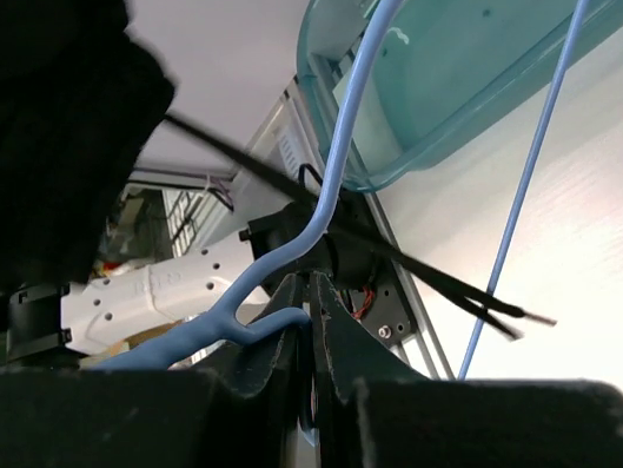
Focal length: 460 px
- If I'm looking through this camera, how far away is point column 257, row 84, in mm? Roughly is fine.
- 666 mm.
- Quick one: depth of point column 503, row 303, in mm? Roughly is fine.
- 397 mm.
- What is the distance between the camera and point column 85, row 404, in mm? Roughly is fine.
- 33 mm.
